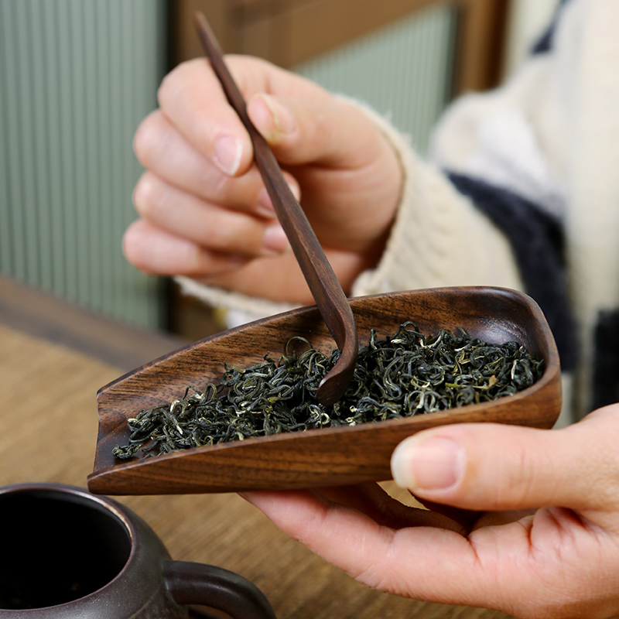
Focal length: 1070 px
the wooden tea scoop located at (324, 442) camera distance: 262 mm
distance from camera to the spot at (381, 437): 263 mm
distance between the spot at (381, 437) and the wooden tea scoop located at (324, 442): 14 mm
